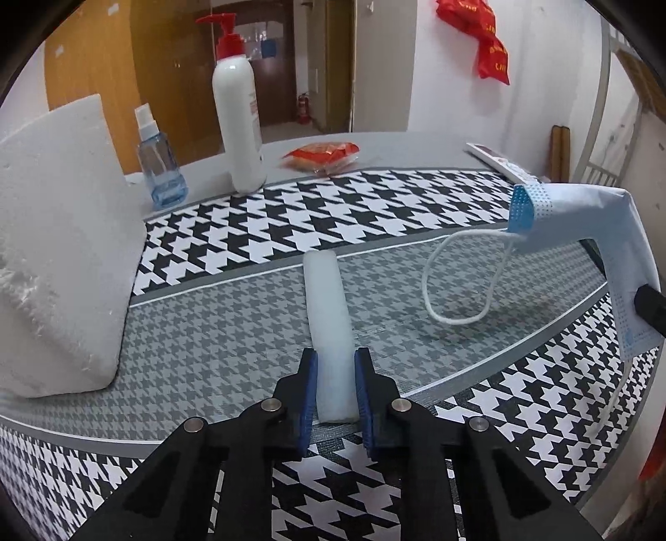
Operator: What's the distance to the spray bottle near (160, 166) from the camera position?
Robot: 8.2 inches from the camera.
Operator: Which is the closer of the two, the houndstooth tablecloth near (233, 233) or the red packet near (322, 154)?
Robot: Looks like the houndstooth tablecloth.
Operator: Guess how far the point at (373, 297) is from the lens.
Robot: Depth: 6.2 inches.
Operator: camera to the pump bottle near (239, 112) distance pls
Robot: About 7.0 inches from the camera.
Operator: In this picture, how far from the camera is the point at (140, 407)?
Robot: Roughly 4.2 inches from the viewpoint.
